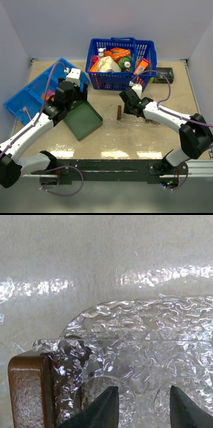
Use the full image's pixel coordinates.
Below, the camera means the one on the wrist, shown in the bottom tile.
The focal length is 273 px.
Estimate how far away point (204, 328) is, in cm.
21.1
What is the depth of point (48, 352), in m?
0.14
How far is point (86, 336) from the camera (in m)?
0.21
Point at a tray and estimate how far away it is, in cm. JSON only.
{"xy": [196, 345], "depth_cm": 14.5}
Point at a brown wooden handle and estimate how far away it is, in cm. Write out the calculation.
Location: (29, 398)
Edge pixels: (10, 400), (54, 395)
Apparent span = sqrt((54 - 10)^2 + (400 - 395)^2) = 44 px
Real span: about 2.2 cm
Distance = focal length * real span / apparent span = 273 * 2.2 / 44 = 13.7 cm
